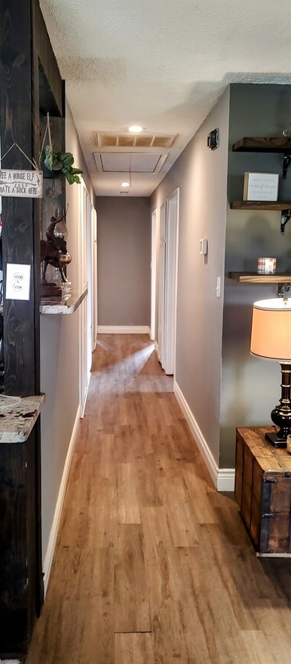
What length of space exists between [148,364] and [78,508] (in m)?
3.23

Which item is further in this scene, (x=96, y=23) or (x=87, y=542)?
(x=87, y=542)

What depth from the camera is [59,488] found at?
2489mm

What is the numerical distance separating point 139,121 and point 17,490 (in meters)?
2.58

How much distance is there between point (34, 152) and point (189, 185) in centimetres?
237

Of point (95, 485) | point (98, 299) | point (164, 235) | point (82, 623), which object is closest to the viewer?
point (82, 623)

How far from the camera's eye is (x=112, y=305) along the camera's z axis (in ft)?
24.8

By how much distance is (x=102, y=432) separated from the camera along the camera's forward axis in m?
3.66

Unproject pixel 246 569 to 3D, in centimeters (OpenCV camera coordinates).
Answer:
(45, 106, 212)

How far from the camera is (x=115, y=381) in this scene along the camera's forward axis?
5.01 meters

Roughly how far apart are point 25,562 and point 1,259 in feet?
3.47

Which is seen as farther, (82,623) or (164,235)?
(164,235)

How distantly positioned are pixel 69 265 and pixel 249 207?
1123 mm

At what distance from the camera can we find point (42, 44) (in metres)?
1.72

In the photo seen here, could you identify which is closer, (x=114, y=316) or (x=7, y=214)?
(x=7, y=214)

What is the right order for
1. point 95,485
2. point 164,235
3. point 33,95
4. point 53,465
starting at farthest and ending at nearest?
point 164,235, point 95,485, point 53,465, point 33,95

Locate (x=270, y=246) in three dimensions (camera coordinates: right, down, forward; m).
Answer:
(0.69, -0.47, 2.58)

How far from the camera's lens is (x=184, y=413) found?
4.05m

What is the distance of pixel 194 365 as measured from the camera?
11.8 ft

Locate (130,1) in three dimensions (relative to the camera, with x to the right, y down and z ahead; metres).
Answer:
(-0.05, -1.20, 1.66)

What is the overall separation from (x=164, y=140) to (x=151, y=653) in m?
3.33

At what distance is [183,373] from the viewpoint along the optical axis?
13.6 feet

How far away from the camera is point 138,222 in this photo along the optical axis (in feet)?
24.2
